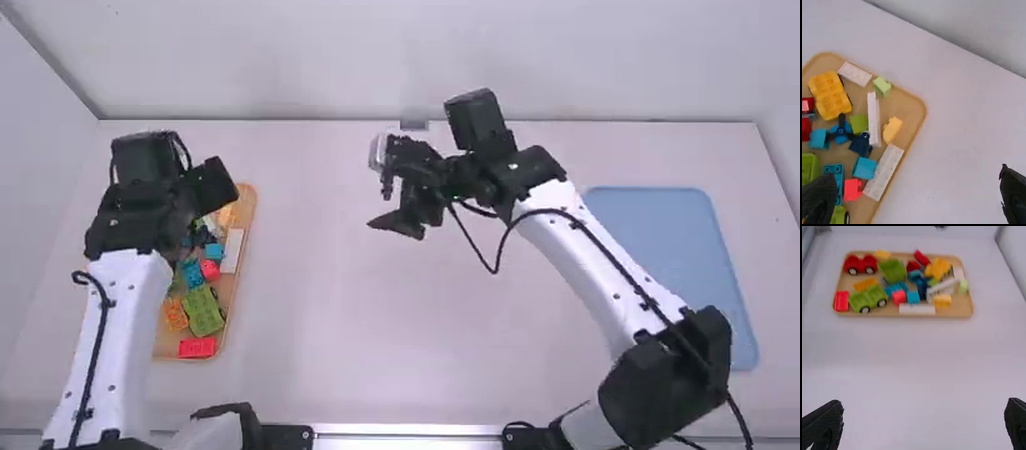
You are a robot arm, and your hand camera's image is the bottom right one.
Estimate the small yellow block at (x=942, y=300)'s real width, not how big it looks in the image.
(A) 10.2cm
(B) 4.8cm
(C) 1.0cm
(D) 2.2cm
Answer: B
Give me the depth of the small yellow block at (x=942, y=300).
(A) 24.1cm
(B) 49.2cm
Answer: B
